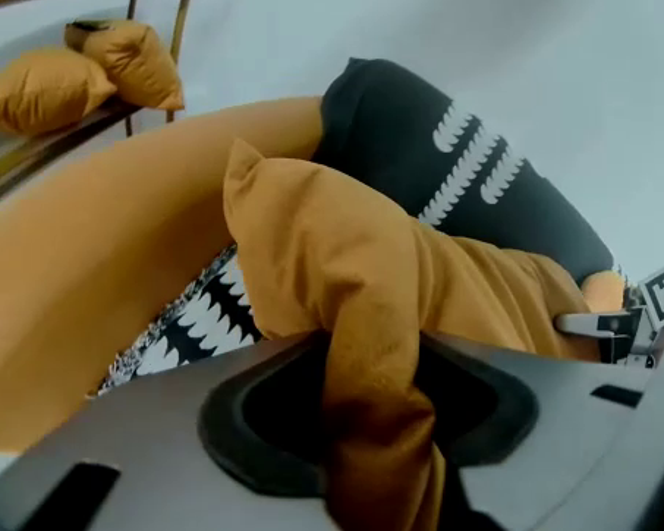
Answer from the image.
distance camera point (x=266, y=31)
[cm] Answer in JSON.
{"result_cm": 31.5}
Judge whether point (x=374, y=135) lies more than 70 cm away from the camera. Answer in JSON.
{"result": false}
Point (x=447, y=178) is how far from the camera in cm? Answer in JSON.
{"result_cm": 31.7}
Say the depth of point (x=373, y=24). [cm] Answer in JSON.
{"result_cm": 24.6}
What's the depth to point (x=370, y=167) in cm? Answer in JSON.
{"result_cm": 34.2}
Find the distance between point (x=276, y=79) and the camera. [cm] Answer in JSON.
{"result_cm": 37.7}
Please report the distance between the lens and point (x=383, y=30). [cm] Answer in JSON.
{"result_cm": 24.7}
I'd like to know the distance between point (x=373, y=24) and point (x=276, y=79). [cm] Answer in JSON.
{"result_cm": 23.6}
